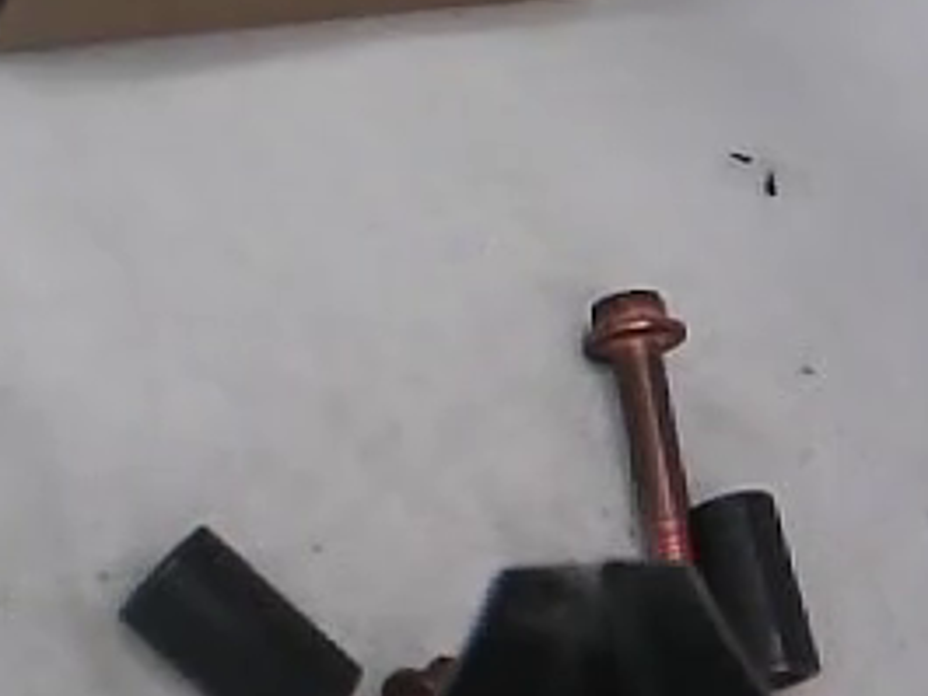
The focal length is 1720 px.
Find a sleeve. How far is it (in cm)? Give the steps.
Location: (758, 589)
Endpoints: (723, 493), (782, 687)
Size in pixels = √((782 − 723)² + (687 − 493)²) = 203 px
Real size ≈ 3.6 cm
Distance = focal length × real size ÷ size in pixels = 1720 × 3.6 ÷ 203 = 30.5 cm
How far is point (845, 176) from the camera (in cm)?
41.3
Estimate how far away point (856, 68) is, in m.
0.437
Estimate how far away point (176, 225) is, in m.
0.300
